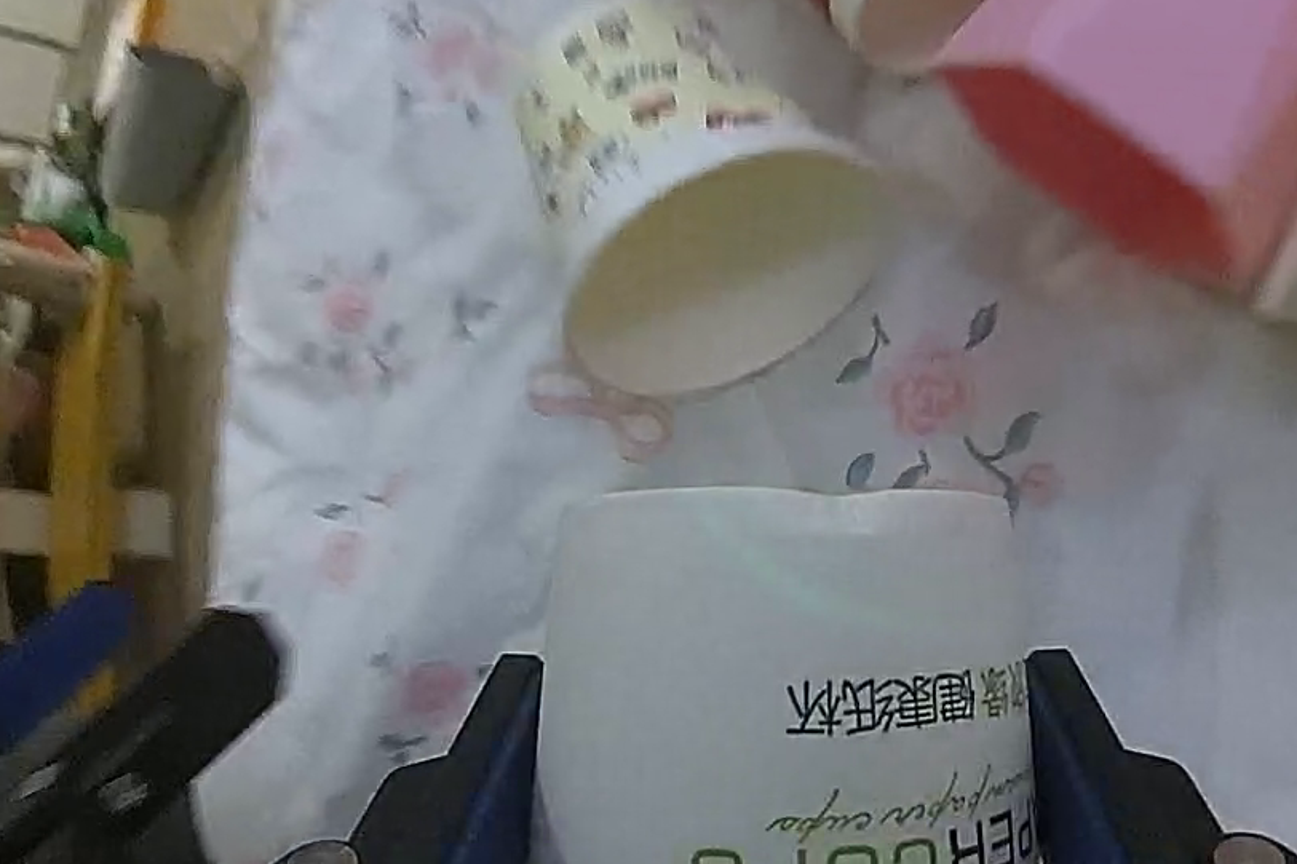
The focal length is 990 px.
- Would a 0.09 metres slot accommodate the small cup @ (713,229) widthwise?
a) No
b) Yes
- b) Yes
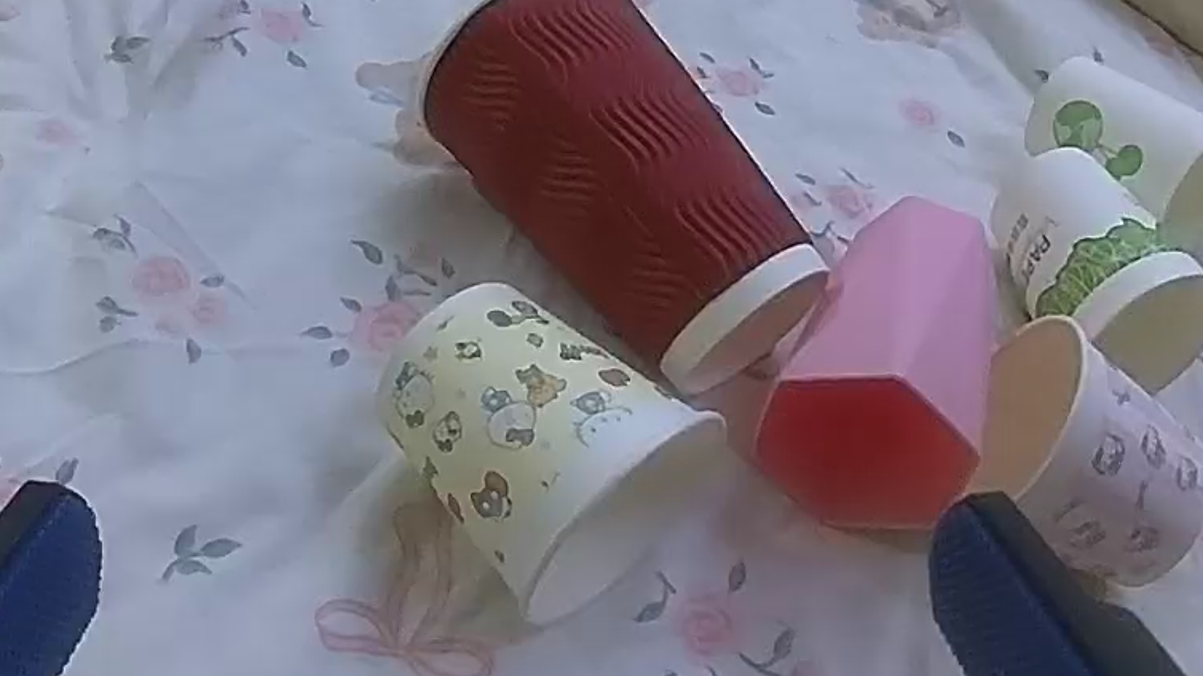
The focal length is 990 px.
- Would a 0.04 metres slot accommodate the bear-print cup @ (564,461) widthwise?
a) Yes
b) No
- b) No
